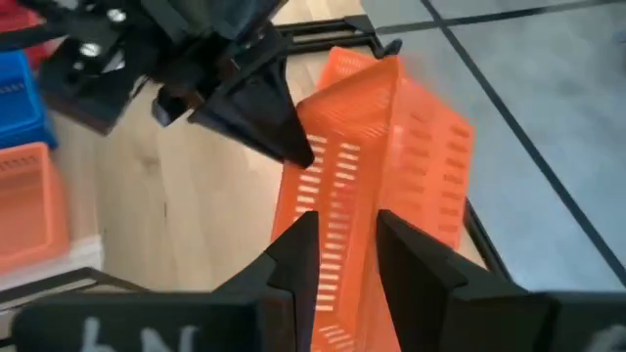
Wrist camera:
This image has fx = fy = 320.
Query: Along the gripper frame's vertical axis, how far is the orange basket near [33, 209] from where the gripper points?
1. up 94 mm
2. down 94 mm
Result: 2.
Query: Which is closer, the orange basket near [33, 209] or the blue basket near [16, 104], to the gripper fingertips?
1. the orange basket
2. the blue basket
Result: 1.
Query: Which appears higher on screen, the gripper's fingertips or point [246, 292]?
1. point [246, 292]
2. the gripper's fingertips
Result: 2.
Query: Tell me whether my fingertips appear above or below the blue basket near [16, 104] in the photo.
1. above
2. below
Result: 2.
